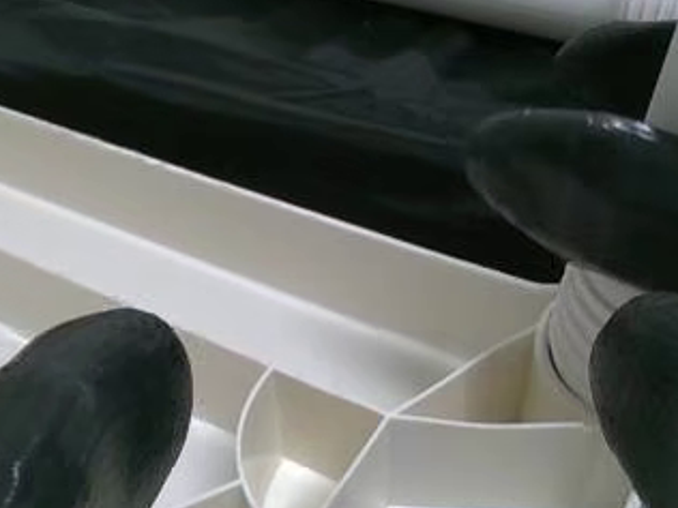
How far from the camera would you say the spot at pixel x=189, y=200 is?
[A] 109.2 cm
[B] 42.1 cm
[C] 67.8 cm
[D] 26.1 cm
D
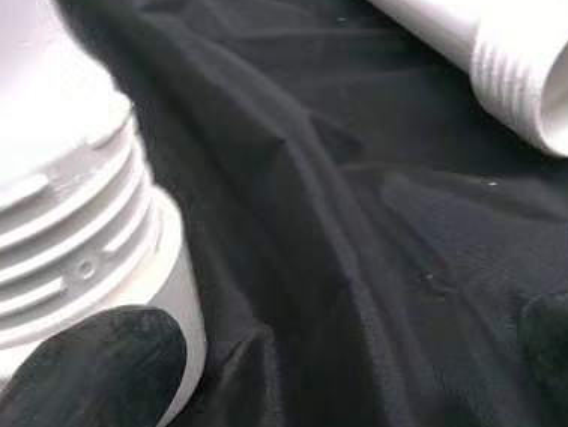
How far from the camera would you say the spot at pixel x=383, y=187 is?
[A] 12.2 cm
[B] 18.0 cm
B
